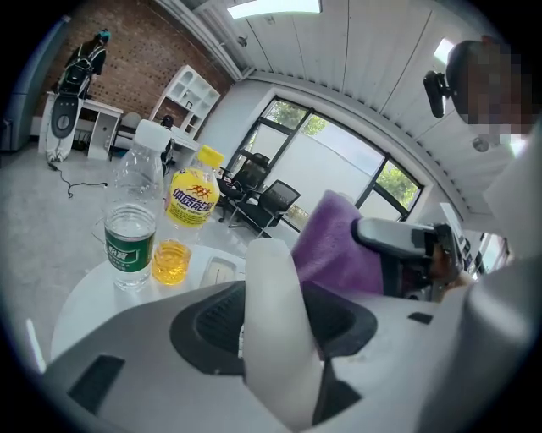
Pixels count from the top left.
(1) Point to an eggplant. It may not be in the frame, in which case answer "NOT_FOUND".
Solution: NOT_FOUND
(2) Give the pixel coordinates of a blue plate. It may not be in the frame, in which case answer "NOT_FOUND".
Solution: NOT_FOUND
(3) Find the yellow-capped bottle and give the pixel. It may not be in the frame, in which case answer "NOT_FOUND".
Solution: (193, 221)
